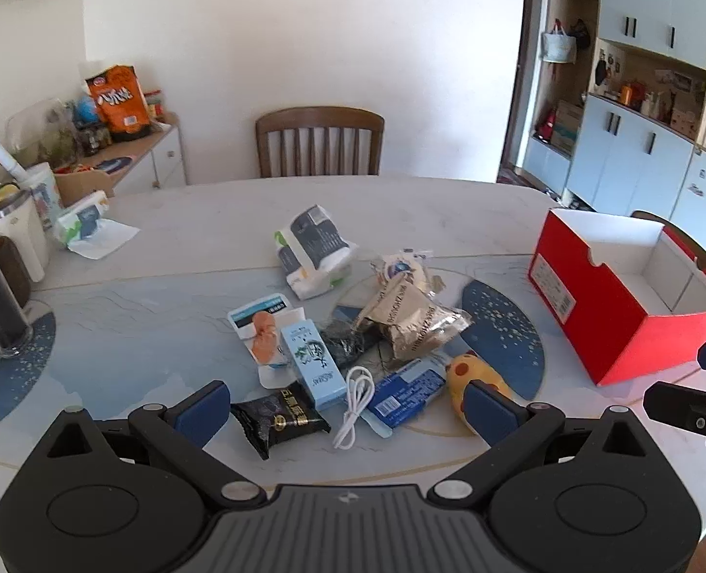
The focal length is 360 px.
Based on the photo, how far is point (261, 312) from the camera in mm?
370

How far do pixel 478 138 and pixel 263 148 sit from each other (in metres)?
0.851

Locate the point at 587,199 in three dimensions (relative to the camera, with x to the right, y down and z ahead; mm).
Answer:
(1721, -649, 2217)

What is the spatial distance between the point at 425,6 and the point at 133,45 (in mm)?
1025

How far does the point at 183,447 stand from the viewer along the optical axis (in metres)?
0.070

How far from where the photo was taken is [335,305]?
0.415 meters

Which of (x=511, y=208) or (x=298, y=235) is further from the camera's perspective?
(x=511, y=208)

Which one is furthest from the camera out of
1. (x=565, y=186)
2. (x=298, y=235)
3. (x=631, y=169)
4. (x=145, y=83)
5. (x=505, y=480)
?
(x=565, y=186)

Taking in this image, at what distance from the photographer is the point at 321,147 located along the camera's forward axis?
1.264 m

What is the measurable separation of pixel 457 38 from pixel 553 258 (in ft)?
3.620

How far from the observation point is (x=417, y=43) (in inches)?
42.33

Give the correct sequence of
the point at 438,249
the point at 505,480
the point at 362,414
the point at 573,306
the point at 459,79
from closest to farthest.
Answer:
the point at 505,480
the point at 362,414
the point at 573,306
the point at 438,249
the point at 459,79

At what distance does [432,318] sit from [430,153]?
46.78 inches

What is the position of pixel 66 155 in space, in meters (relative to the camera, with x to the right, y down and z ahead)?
(-0.784, -0.369, 0.720)

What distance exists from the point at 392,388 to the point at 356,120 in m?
1.096

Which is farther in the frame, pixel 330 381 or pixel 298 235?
pixel 298 235

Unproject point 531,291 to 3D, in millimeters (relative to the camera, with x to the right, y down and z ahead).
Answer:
(243, 5, 454)

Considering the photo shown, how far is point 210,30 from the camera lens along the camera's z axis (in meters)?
0.924

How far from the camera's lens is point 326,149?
4.160ft

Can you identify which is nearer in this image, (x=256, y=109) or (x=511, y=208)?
(x=511, y=208)

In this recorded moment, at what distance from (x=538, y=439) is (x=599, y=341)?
341 mm

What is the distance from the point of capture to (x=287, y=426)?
26.3cm

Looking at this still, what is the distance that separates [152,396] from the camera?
29.8 cm
